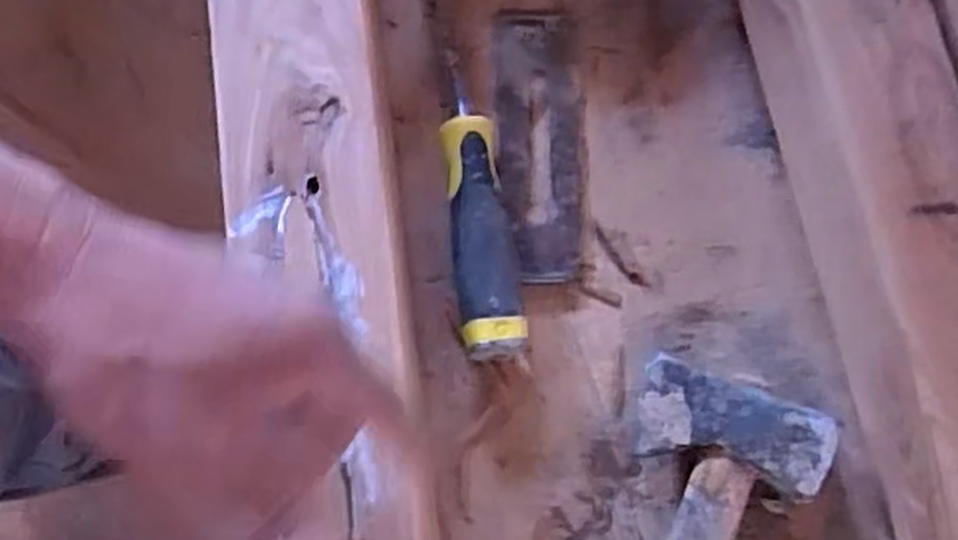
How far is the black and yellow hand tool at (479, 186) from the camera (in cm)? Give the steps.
Edge pixels: (454, 52), (497, 359)
True size across the view ≈ 16.0 cm
Size in the image = sqrt((497 - 454)^2 + (359 - 52)^2) = 310 px
Focal length ≈ 910 px
Depth = focal length * true size / size in the image = 910 * 16.0 / 310 = 47.0 cm
